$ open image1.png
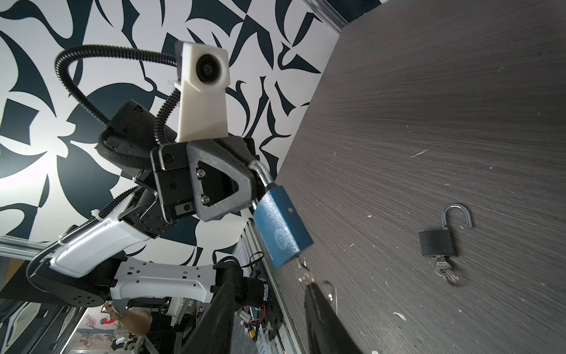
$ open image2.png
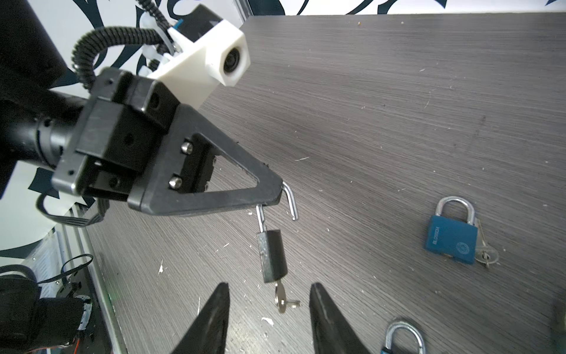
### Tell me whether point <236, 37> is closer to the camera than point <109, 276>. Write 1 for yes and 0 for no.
1

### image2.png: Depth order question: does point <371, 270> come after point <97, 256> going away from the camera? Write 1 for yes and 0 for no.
0

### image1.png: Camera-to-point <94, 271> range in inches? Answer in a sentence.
Point <94, 271> appears at a camera distance of 14.5 in.

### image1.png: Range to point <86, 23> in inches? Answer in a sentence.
The distance from the camera to point <86, 23> is 20.0 in.

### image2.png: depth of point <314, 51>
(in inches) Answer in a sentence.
The distance between the lens and point <314, 51> is 16.9 in.

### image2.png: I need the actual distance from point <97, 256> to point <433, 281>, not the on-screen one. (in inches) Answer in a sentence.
From point <97, 256> to point <433, 281> it is 22.4 in.

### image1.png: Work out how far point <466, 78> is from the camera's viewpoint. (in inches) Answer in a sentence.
From where the picture was taken, point <466, 78> is about 10.9 in away.

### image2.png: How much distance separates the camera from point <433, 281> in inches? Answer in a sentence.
From the look of it, point <433, 281> is 7.8 in from the camera.

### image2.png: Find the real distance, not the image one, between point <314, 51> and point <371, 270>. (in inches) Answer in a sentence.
A string stretched from point <314, 51> to point <371, 270> would measure 16.2 in.

